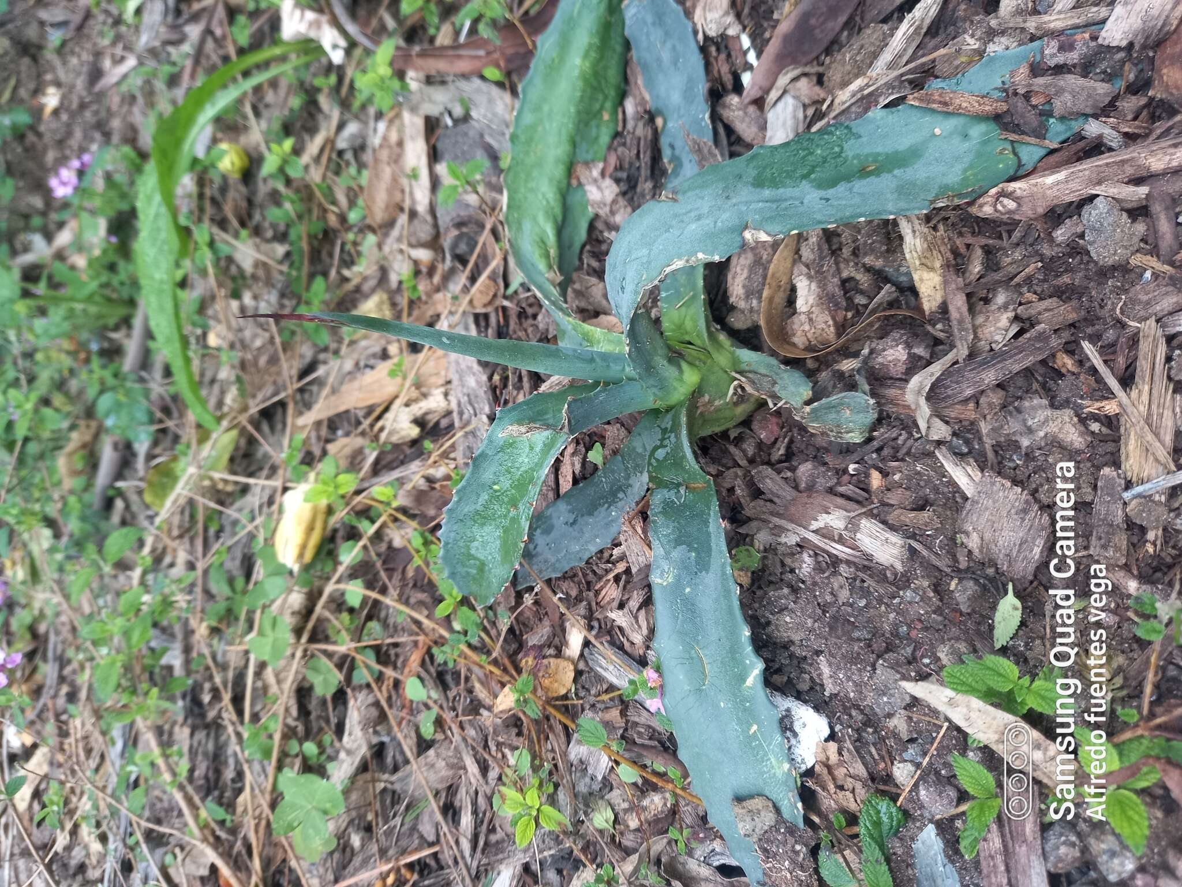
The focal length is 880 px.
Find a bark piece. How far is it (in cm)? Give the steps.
Position in the image: (1150, 408)
Edge pixels: (1143, 483), (1155, 321)
Apparent size = √((1155 - 1143)² + (483 - 321)²) = 162 px
Physical size ≈ 5.6 cm
Depth = focal length × physical size / apparent size = 880 × 5.6 / 162 = 30.4 cm
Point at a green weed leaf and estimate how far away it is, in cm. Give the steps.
Position in the image: (307, 813)
Edge pixels: (303, 774), (313, 861)
Apparent size = √((313 - 303)² + (861 - 774)²) = 88 px
Physical size ≈ 4.0 cm
Depth = focal length × physical size / apparent size = 880 × 4.0 / 88 = 40.0 cm
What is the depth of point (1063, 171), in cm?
32.2
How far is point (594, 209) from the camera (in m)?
0.42
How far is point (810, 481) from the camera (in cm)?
35.9
